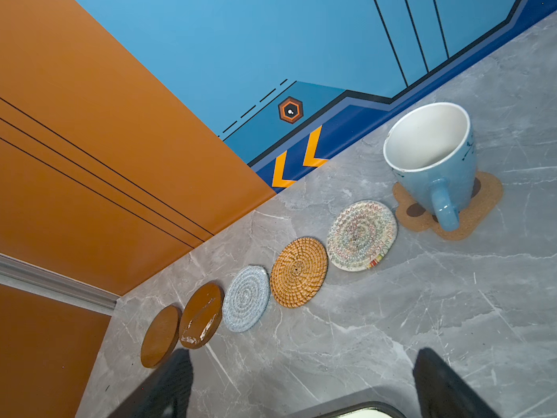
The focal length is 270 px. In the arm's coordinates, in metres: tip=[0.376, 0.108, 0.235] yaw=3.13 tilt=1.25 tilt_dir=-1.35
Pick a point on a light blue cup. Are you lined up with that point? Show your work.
Light blue cup: pixel (430, 153)
Going straight down, the gripper lands at: (450, 415)
Error right in the picture ≈ 0.069 m, ignoring height (the point only appears left of the landing spot because of the viewpoint)
Error up in the picture ≈ 0.219 m
Picture right, in the arm's axes = (cos(yaw), sin(yaw)) = (cos(3.13), sin(3.13)) = (-1.000, 0.012)
Picture up, in the arm's axes = (-sin(yaw), cos(yaw)) = (-0.012, -1.000)
Move = error right × picture right + error up × picture up = 0.069 × (-1.000, 0.012) + 0.219 × (-0.012, -1.000) = (-0.072, -0.218) m
Goal = tip + move = (0.376, 0.108) + (-0.072, -0.218) = (0.304, -0.110) m
Length of the move = √((-0.072)² + (-0.218)²) = 0.230 m
Lined up (within 0.02 m)? 0.230 ≥ 0.02, so no
